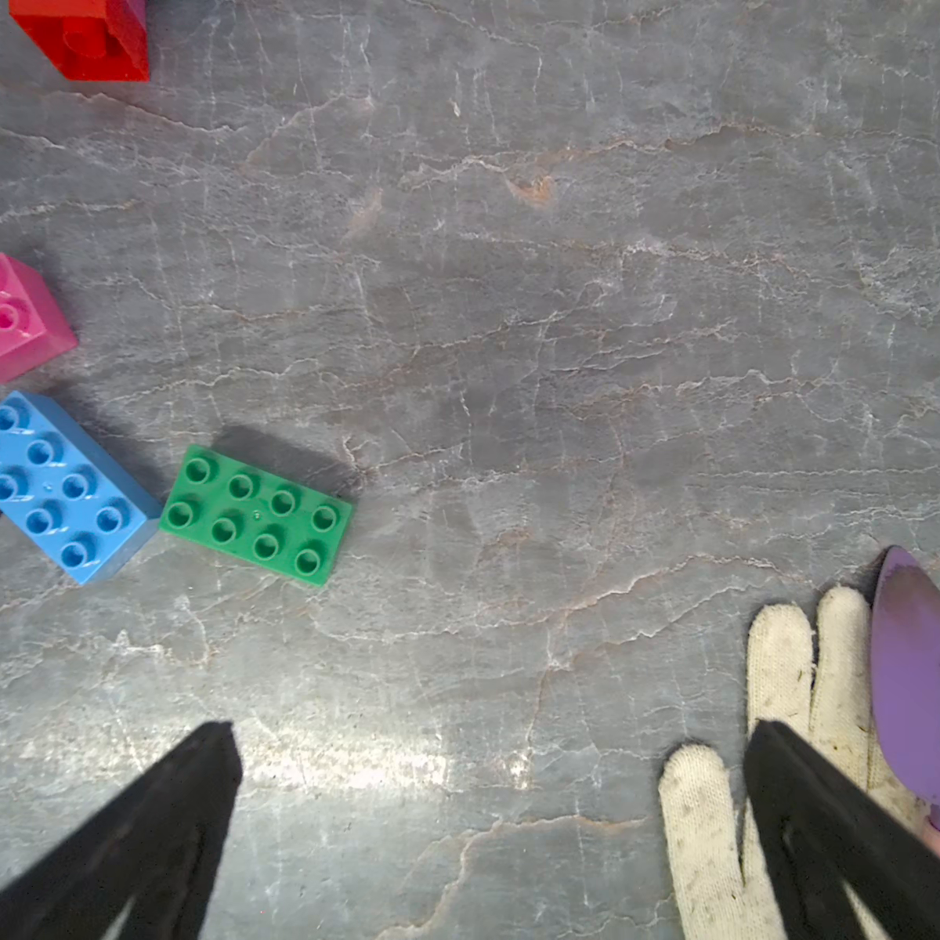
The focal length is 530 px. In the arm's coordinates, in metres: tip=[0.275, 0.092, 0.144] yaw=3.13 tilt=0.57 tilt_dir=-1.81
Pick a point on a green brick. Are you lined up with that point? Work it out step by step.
Green brick: pixel (240, 511)
Spot straight below the gripper: (447, 611)
Error right in the picture ~ -0.079 m
Error up in the picture ~ 0.040 m
Picture right, in the arm's axes = (cos(yaw), sin(yaw)) = (cos(3.13), sin(3.13)) = (-1.000, 0.012)
Picture up, in the arm's axes = (-sin(yaw), cos(yaw)) = (-0.012, -1.000)
Move = error right * picture right + error up * picture up = -0.079 * (-1.000, 0.012) + 0.040 * (-0.012, -1.000) = (0.079, -0.041) m
New position = tip + move = (0.275, 0.092) + (0.079, -0.041) = (0.354, 0.051) m
Length of the move = sqrt(0.079**2 + (-0.041)**2) = 0.089 m
Lined up (within 0.02 m)? 0.089 >= 0.02, so no
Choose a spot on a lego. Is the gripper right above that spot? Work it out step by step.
Lego: pixel (63, 491)
Spot straight below the gripper: (447, 611)
Error right in the picture ~ -0.141 m
Error up in the picture ~ 0.045 m
Picture right, in the arm's axes = (cos(yaw), sin(yaw)) = (cos(3.13), sin(3.13)) = (-1.000, 0.012)
Picture up, in the arm's axes = (-sin(yaw), cos(yaw)) = (-0.012, -1.000)
Move = error right * picture right + error up * picture up = -0.141 * (-1.000, 0.012) + 0.045 * (-0.012, -1.000) = (0.140, -0.047) m
New position = tip + move = (0.275, 0.092) + (0.140, -0.047) = (0.415, 0.045) m
Length of the move = sqrt(0.140**2 + (-0.047)**2) = 0.148 m
Lined up (within 0.02 m)? 0.148 >= 0.02, so no
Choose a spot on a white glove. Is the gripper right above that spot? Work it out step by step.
White glove: pixel (726, 902)
Spot straight below the gripper: (447, 611)
Error right in the picture ~ 0.123 m
Error up in the picture ~ -0.120 m
Picture right, in the arm's axes = (cos(yaw), sin(yaw)) = (cos(3.13), sin(3.13)) = (-1.000, 0.012)
Picture up, in the arm's axes = (-sin(yaw), cos(yaw)) = (-0.012, -1.000)
Move = error right * picture right + error up * picture up = 0.123 * (-1.000, 0.012) + (-0.120) * (-0.012, -1.000) = (-0.122, 0.121) m
New position = tip + move = (0.275, 0.092) + (-0.122, 0.121) = (0.153, 0.213) m
Length of the move = sqrt((-0.122)**2 + 0.121**2) = 0.172 m
Lined up (within 0.02 m)? 0.172 >= 0.02, so no
